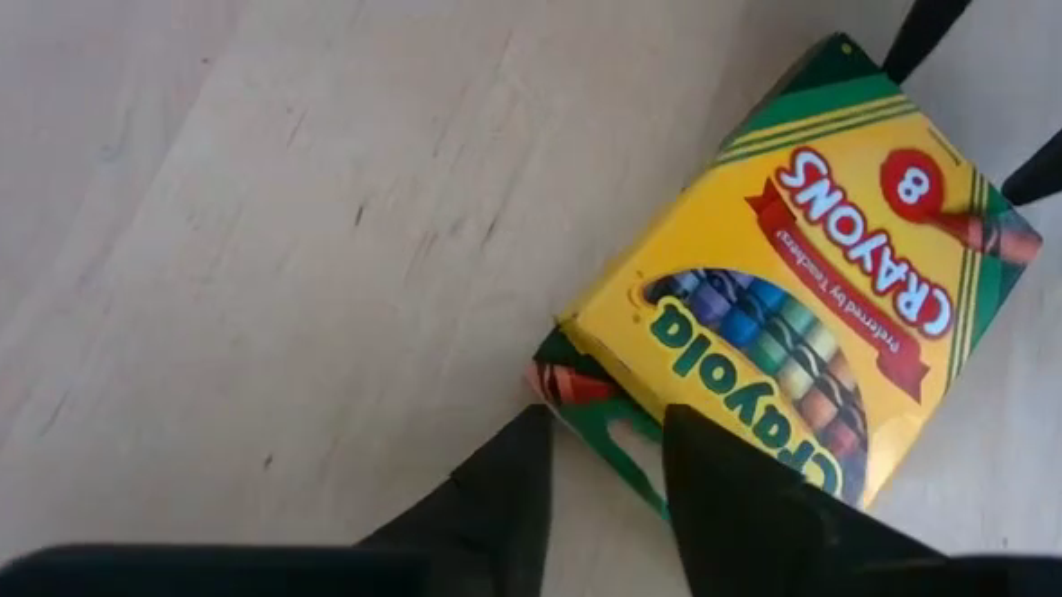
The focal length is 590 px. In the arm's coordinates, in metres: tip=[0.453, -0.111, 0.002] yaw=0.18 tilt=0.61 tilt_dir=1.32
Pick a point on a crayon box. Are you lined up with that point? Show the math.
Crayon box: at (792, 309)
Where the gripper would land if lowered vertically: (603, 432)
Gap right in the image ≈ 0.038 m
Gap up in the image ≈ 0.024 m
Image right, in the arm's axes = (cos(yaw), sin(yaw)) = (cos(0.18), sin(0.18)) = (0.984, 0.179)
Image up, in the arm's axes = (-sin(yaw), cos(yaw)) = (-0.179, 0.984)
Move = gap right × image right + gap up × image up = 0.038 × (0.984, 0.179) + 0.024 × (-0.179, 0.984) = (0.033, 0.030) m
Goal = tip + move = (0.453, -0.111) + (0.033, 0.030) = (0.486, -0.081) m
Distance to move = √(0.033² + 0.030²) = 0.045 m
Lined up (within 0.02 m)? 0.045 ≥ 0.02, so no
